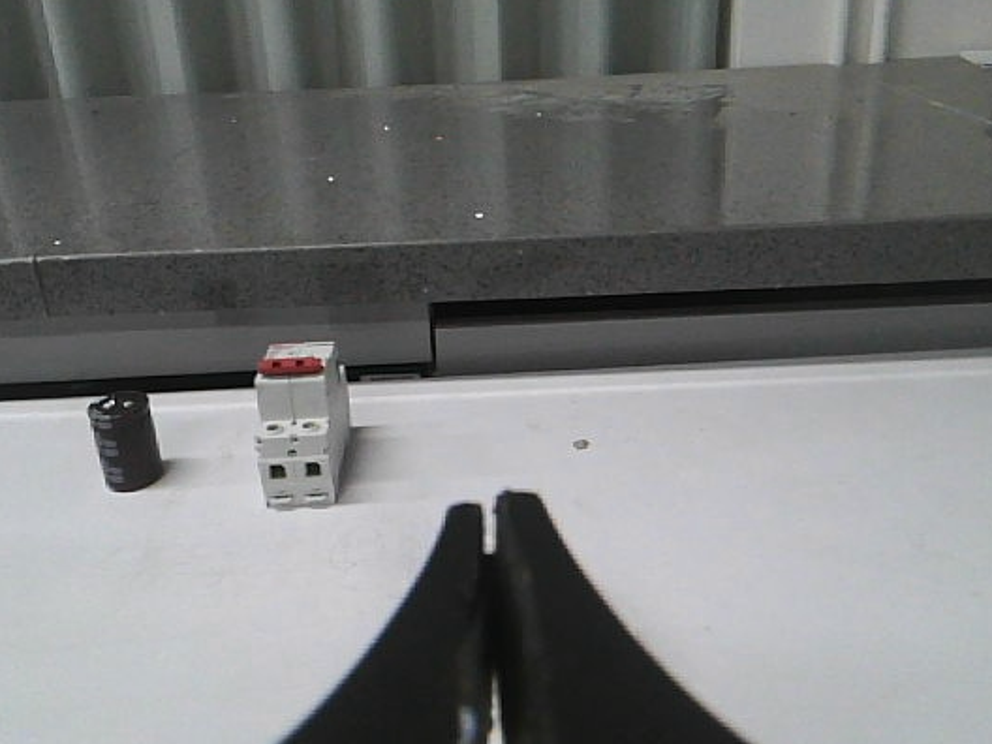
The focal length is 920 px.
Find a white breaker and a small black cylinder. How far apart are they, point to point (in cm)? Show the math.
White breaker: pixel (301, 393), depth ~ 45.7 cm
Small black cylinder: pixel (123, 427), depth ~ 47.7 cm
Gap across the image ~ 9.7 cm
Depth gap = 47.7 - 45.7 = 2.0 cm
Total distance = sqrt(gap across the image**2 + depth gap**2) = sqrt(9.7**2 + 2.0**2) = 9.9 cm
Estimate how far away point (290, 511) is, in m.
0.470
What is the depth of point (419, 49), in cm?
109.1
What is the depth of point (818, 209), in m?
0.568
